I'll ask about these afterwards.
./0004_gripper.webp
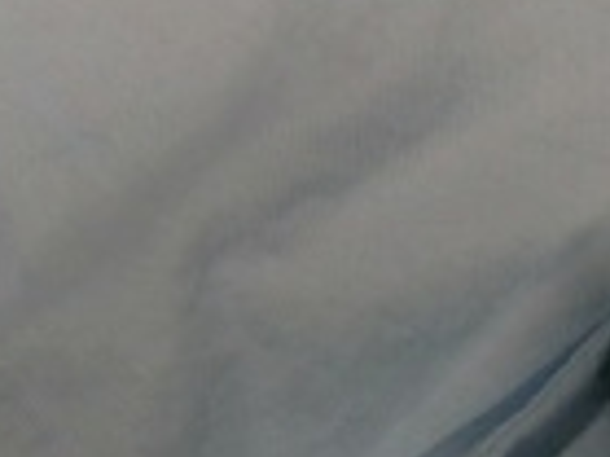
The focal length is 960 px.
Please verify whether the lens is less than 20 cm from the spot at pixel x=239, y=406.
Yes.

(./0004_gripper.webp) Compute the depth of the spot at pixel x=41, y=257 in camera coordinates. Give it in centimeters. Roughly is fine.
Approximately 10 cm.

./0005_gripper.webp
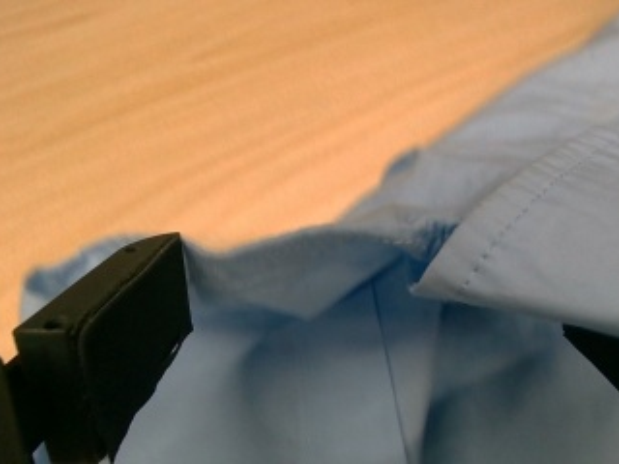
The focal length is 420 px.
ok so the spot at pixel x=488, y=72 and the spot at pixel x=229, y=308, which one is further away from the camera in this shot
It's the spot at pixel x=488, y=72.

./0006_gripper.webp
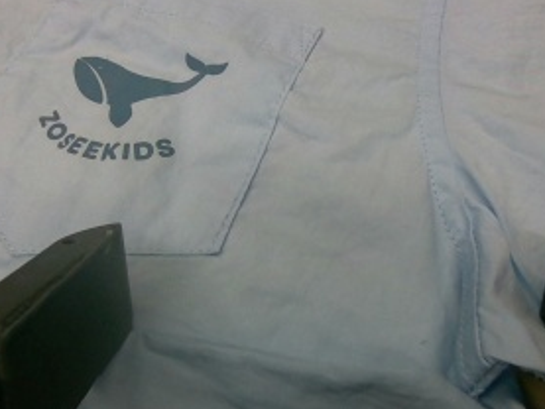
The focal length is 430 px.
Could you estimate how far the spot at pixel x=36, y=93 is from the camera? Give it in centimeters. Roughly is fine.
About 13 cm.

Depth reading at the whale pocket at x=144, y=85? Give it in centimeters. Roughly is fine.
The camera is 13 cm from the whale pocket at x=144, y=85.

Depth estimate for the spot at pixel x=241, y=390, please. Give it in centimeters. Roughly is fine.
9 cm.

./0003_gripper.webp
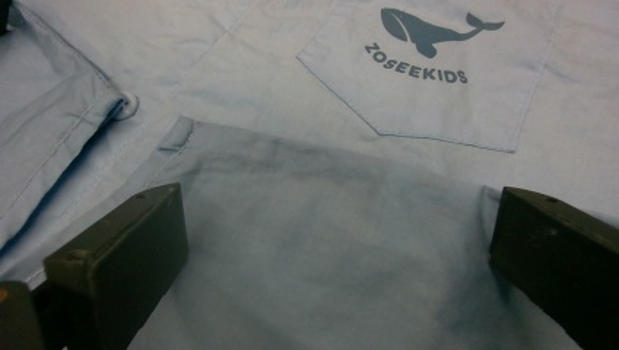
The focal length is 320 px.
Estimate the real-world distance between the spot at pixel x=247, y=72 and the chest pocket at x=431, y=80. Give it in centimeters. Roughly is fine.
I'd say 7 cm.

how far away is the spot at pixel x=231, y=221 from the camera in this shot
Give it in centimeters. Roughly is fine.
That's 10 cm.

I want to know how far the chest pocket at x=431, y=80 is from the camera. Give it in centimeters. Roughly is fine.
12 cm, roughly.

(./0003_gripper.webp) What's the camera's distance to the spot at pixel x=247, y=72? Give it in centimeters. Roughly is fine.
Somewhere near 12 cm.

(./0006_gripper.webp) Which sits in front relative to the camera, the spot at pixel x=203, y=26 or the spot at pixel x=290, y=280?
I'd say the spot at pixel x=290, y=280.

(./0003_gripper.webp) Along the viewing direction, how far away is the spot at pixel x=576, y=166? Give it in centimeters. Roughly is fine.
Close to 11 cm.

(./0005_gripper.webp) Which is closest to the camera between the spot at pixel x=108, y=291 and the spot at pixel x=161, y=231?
The spot at pixel x=108, y=291 is nearer.

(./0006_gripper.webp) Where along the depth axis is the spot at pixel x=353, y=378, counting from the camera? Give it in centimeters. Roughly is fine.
It's 9 cm away.

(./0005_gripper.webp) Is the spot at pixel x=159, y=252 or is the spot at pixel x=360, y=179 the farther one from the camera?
The farther one is the spot at pixel x=360, y=179.

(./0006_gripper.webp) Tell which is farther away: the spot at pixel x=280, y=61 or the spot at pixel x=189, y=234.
The spot at pixel x=280, y=61 sits farther back.

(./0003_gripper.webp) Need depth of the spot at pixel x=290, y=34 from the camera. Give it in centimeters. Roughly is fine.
I'd estimate 13 cm.

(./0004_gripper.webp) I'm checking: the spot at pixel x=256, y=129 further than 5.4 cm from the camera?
Yes.

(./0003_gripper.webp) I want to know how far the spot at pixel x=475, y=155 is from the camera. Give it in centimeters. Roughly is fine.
The camera is 11 cm from the spot at pixel x=475, y=155.

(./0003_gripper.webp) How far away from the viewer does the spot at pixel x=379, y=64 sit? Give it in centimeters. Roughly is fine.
The spot at pixel x=379, y=64 sits about 12 cm away.

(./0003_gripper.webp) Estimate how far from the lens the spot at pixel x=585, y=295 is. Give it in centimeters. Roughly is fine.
Around 6 cm.

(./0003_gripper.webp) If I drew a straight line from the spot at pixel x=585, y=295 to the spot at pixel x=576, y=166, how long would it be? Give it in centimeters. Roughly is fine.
Looks like 6 cm.

